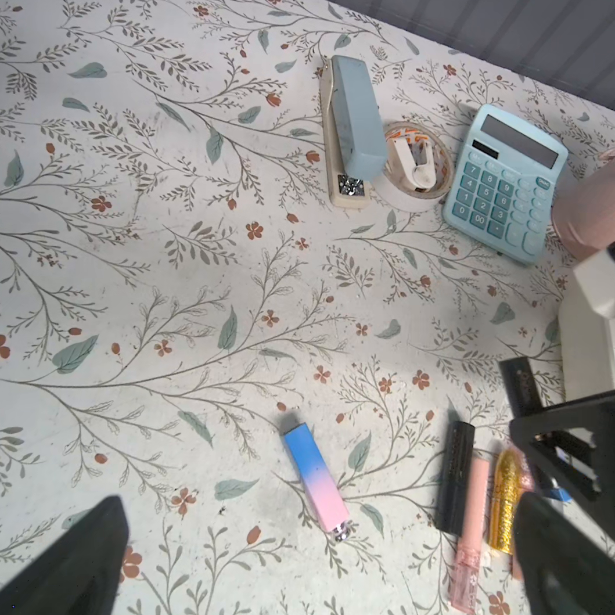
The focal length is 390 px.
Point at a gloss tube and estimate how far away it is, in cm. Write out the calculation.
Pixel: (319, 484)
Opposite edges: (293, 428), (343, 539)
Apparent size = √((343 − 293)² + (539 − 428)²) = 122 px
Actual size ≈ 8.5 cm
Depth = focal length × actual size ÷ apparent size = 390 × 8.5 ÷ 122 = 27.2 cm
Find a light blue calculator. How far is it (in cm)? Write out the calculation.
Pixel: (513, 159)
Opposite edges: (456, 163), (550, 200)
Apparent size = √((550 − 456)² + (200 − 163)²) = 101 px
Actual size ≈ 11.8 cm
Depth = focal length × actual size ÷ apparent size = 390 × 11.8 ÷ 101 = 45.6 cm
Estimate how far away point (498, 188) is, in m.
0.431
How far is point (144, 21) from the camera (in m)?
0.401
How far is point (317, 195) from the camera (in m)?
0.387
